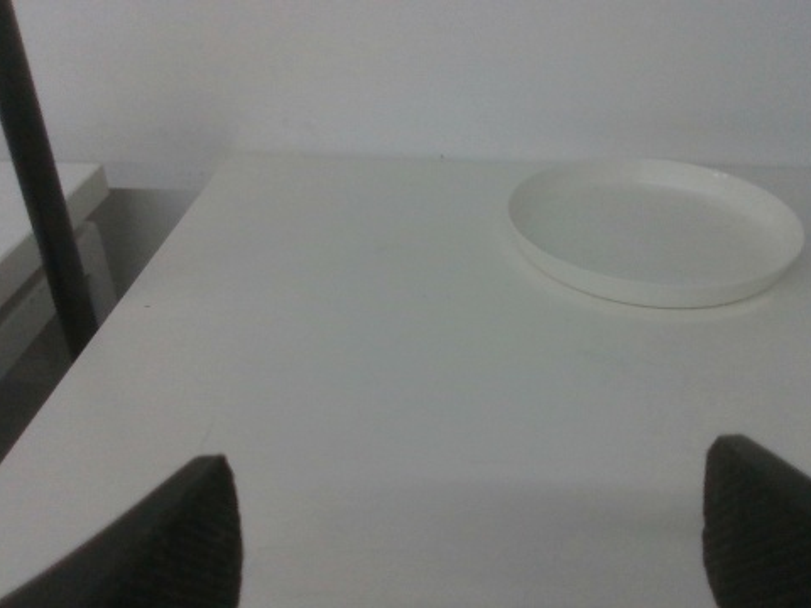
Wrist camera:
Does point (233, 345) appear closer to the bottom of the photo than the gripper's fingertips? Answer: No.
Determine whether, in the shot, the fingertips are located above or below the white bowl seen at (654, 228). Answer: Below.
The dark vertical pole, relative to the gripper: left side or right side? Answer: Left.
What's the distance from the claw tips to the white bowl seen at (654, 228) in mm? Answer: 426mm.
